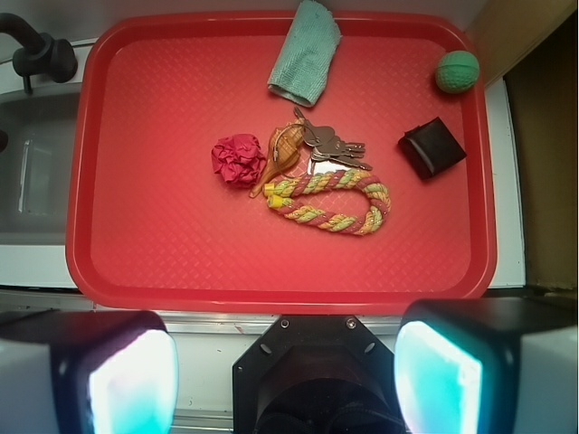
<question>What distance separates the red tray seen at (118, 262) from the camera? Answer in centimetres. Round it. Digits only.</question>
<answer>29</answer>
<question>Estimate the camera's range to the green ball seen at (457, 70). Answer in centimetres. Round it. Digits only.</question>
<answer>26</answer>
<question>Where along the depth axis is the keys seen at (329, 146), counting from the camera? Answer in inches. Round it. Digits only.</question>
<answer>11</answer>
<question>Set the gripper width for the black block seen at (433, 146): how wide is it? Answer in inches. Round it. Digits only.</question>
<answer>2</answer>
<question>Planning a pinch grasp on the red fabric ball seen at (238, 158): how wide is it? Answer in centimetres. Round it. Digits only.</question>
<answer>5</answer>
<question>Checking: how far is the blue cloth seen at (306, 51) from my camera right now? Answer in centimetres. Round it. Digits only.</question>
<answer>29</answer>
